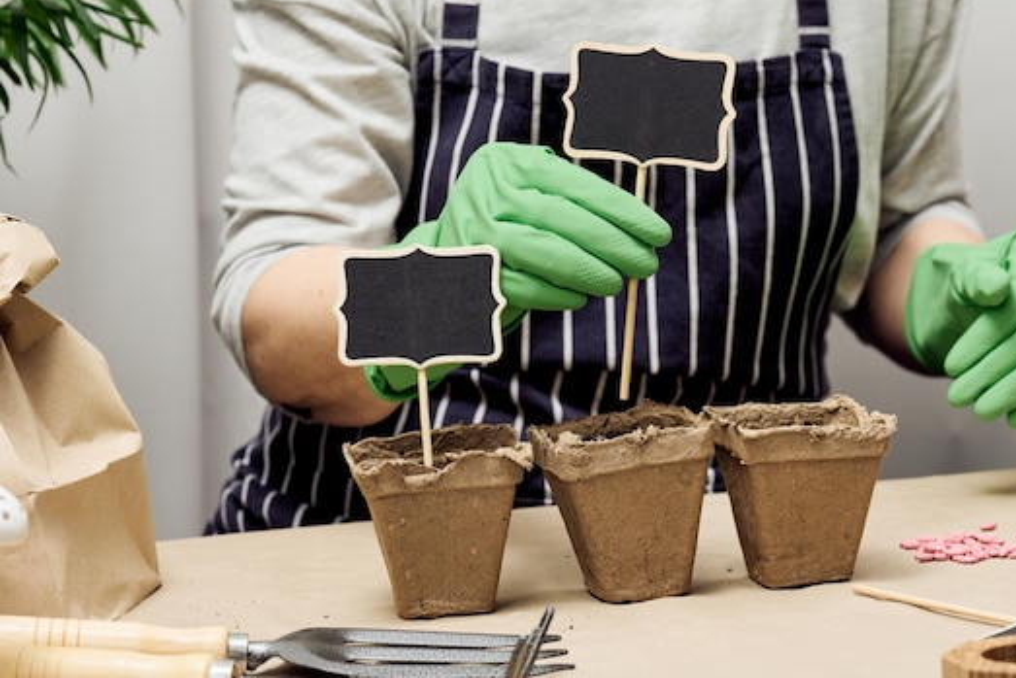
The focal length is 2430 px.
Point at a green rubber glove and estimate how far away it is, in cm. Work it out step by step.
Location: (539, 236)
Edges: (368, 372), (636, 197)
Apparent size = sqrt((636 - 368)**2 + (372 - 197)**2) = 320 px
True size ~ 15.4 cm
Depth = focal length * true size / apparent size = 2430 * 15.4 / 320 = 116.9 cm
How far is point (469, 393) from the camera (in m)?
1.424
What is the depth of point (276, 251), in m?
1.395
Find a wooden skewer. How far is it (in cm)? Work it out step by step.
Location: (632, 304)
Edges: (624, 399), (642, 166)
Apparent size = sqrt((642 - 624)**2 + (399 - 166)**2) = 234 px
True size ~ 11.2 cm
Depth = focal length * true size / apparent size = 2430 * 11.2 / 234 = 116.3 cm
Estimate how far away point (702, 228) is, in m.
1.444
